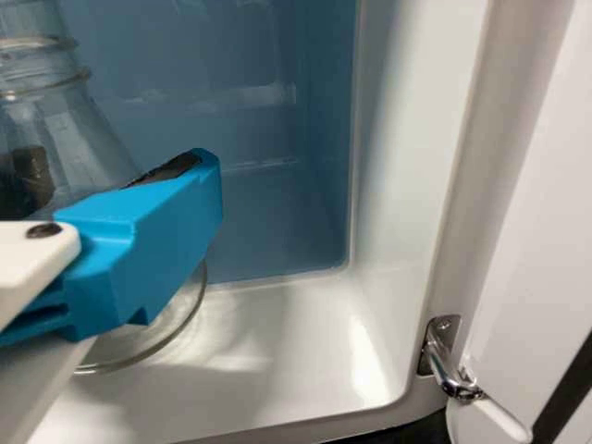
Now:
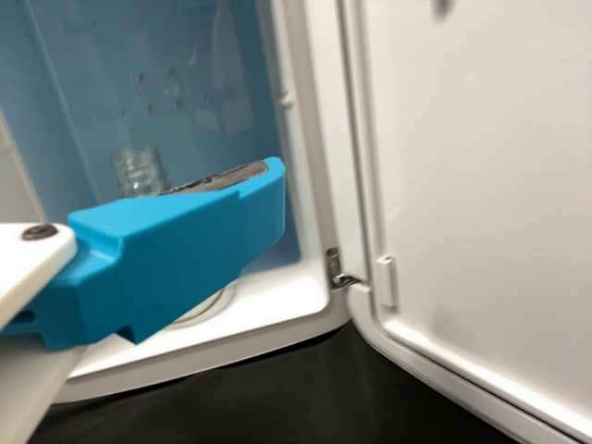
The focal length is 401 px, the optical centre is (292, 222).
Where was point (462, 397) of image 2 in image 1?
out of view
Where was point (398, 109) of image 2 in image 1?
out of view
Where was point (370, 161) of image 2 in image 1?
out of view
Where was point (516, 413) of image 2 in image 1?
out of view
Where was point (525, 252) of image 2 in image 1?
out of view
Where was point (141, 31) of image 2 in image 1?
out of view
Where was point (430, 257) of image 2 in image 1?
out of view
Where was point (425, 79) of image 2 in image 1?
out of view
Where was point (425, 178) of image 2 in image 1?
out of view
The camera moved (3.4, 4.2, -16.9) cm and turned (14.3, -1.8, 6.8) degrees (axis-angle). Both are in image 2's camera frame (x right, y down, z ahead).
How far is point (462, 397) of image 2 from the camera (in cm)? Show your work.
In image 1: out of view, so can't triangulate
Depth: about 23.7 cm
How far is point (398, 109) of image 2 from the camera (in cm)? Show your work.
In image 1: out of view, so can't triangulate
Depth: about 21.2 cm
